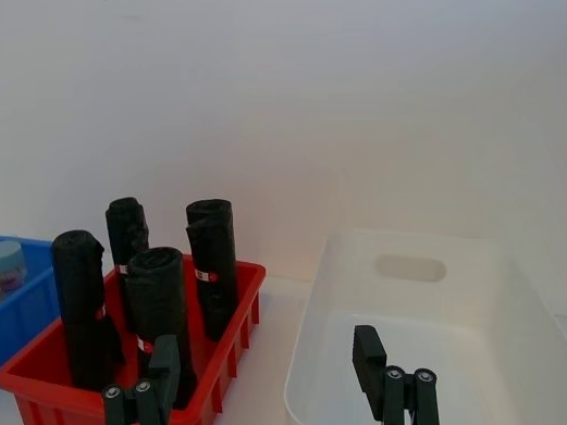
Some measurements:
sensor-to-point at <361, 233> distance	507mm
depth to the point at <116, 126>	593mm
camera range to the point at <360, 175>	543mm
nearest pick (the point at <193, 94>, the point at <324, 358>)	The point at <324, 358>
